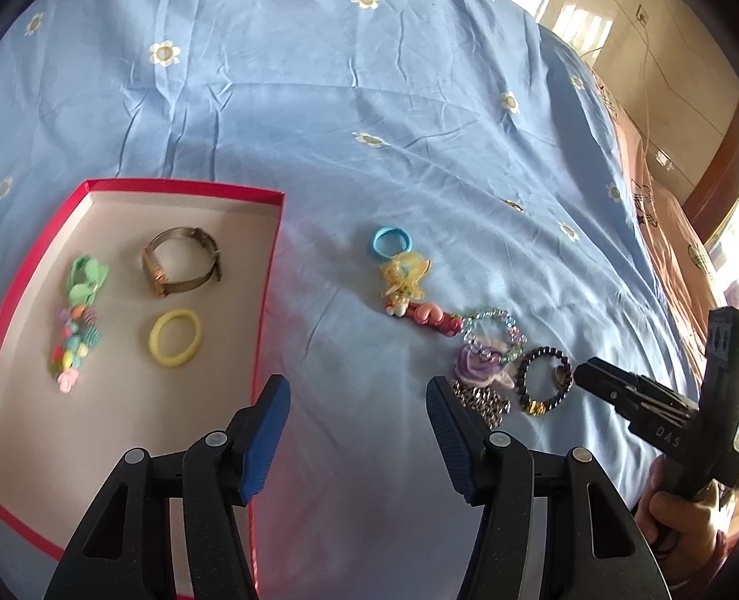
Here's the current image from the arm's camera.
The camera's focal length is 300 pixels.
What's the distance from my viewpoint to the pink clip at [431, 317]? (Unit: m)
about 0.212 metres
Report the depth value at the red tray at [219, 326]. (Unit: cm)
about 17.0 centimetres
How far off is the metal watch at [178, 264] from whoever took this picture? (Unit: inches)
about 7.3 inches
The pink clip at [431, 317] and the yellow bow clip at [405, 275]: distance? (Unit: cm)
about 3.6 centimetres
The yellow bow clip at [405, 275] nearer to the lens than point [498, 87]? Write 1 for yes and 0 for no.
1
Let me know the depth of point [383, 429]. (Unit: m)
about 0.160 metres
